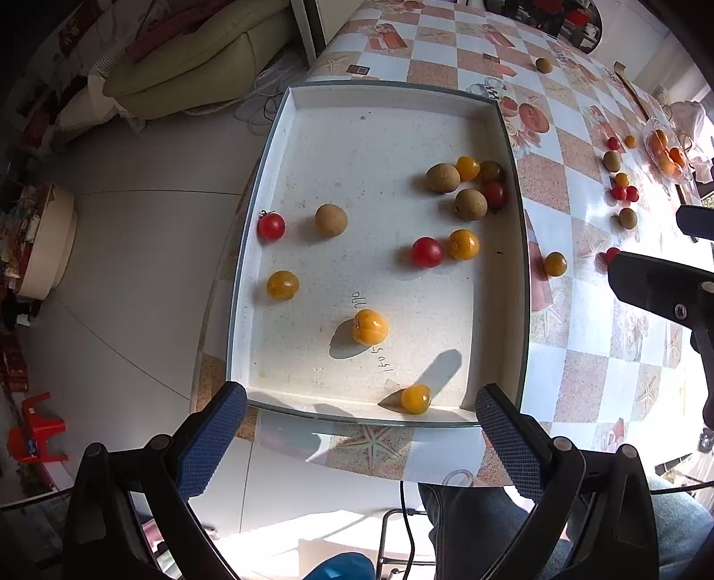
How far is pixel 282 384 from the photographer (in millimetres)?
203

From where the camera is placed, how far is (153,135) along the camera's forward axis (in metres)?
0.995

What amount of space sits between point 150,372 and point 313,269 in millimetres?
1042

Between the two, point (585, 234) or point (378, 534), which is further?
point (378, 534)

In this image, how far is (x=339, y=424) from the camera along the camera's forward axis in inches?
7.76

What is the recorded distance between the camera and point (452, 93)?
0.198 meters

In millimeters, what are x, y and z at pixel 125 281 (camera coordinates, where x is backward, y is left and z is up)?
(-886, 1035, 101)

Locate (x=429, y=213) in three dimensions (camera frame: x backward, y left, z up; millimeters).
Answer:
(-211, -57, 74)

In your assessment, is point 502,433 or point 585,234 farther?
point 585,234

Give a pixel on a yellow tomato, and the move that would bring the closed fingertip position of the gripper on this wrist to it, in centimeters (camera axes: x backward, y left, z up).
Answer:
[416,399], offset (-4.8, -3.9, -3.0)

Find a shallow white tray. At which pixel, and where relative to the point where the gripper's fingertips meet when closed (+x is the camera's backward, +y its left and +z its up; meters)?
[393,96], offset (-0.084, -0.033, 0.241)

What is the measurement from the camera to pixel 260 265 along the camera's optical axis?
0.216 meters

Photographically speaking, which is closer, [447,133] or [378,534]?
[447,133]

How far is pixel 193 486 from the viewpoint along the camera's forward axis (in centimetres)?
5.6

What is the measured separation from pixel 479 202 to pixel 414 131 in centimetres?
10.2

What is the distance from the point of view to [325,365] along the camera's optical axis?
0.663 feet

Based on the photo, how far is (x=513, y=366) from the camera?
177 mm

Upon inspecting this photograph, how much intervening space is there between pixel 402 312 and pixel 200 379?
0.607 feet

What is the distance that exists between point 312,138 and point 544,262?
243 mm
